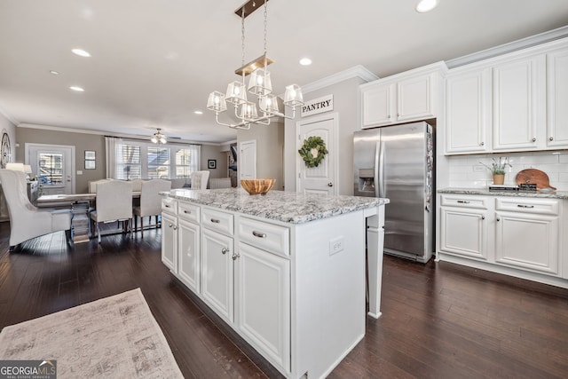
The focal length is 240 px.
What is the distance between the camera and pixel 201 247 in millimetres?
1841

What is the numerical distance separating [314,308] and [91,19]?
10.2ft

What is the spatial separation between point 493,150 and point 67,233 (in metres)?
6.30

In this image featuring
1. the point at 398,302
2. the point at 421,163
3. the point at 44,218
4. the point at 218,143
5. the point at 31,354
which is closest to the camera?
the point at 31,354

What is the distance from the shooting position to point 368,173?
10.4 ft

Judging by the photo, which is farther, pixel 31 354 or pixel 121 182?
pixel 121 182

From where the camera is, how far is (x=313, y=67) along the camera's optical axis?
3.30 m

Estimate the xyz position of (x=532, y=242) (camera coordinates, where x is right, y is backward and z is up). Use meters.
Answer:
(2.45, -2.37, -0.53)

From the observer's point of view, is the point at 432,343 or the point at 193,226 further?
the point at 193,226

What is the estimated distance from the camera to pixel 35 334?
1606 millimetres

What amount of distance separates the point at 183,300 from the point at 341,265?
1.47 metres

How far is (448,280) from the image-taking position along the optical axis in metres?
2.45

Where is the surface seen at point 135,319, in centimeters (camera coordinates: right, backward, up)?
(-111, -178, -97)

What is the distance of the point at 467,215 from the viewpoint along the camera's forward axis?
2.75 metres

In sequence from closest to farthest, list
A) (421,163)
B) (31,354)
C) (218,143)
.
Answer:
(31,354)
(421,163)
(218,143)

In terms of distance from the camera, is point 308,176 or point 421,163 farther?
point 308,176

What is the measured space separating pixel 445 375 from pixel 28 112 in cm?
840

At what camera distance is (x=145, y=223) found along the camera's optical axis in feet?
17.6

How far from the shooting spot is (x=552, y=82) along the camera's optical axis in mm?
2377

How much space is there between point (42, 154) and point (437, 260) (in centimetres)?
1007

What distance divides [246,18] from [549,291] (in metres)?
3.80

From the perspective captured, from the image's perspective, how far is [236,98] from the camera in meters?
2.05

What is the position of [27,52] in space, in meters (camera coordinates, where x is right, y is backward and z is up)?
(-3.05, -2.85, 1.63)
